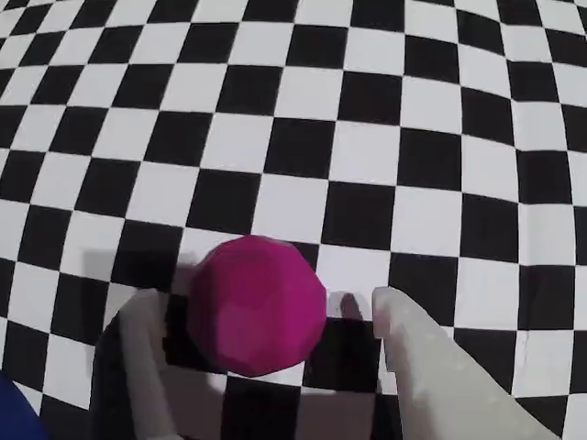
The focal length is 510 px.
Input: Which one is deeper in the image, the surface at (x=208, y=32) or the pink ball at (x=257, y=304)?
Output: the surface at (x=208, y=32)
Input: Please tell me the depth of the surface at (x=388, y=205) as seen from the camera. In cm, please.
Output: 14.7 cm
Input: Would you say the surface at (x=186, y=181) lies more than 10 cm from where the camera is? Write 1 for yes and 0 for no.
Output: 1
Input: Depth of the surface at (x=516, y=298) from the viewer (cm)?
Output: 13.7 cm
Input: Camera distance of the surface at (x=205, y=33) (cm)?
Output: 17.1 cm
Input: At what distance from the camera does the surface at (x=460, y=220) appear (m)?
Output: 0.145 m
